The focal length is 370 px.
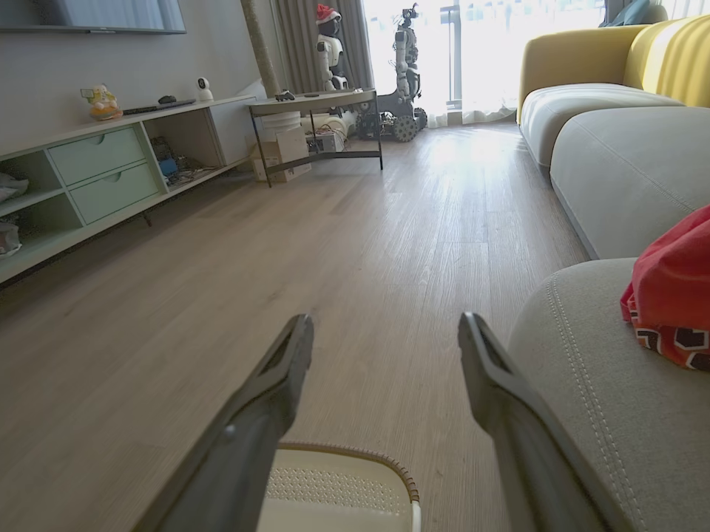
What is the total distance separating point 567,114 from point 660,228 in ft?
3.846

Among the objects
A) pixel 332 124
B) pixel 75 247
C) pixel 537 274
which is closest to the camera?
pixel 537 274

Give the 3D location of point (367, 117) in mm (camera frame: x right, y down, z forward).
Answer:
(120, -1431, 3558)

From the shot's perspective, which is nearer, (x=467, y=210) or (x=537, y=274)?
(x=537, y=274)

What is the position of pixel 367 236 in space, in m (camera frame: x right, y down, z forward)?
(0.054, -0.117, 1.496)

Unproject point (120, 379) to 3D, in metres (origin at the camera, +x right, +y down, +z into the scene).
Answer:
(-0.577, 0.281, 0.942)

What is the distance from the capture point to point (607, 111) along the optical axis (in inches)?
49.89

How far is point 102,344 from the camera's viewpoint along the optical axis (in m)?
1.099

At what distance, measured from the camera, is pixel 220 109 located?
217.8 cm

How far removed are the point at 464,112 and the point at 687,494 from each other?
3916mm

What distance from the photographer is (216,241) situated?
1.692 metres

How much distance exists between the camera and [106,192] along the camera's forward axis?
1.599 m

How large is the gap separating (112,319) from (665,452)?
4.567ft

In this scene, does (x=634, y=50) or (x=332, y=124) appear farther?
(x=332, y=124)

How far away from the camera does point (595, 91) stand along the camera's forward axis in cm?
167.6

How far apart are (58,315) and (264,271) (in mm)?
692

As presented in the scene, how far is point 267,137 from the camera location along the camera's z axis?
235.9 cm

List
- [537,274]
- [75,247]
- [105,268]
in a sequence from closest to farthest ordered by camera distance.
[537,274]
[105,268]
[75,247]

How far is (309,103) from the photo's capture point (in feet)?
7.411

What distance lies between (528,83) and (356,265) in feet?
7.125

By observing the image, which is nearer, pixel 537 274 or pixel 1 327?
pixel 537 274

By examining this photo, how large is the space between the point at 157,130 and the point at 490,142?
2285 millimetres

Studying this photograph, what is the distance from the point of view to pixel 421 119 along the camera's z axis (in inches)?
137.79
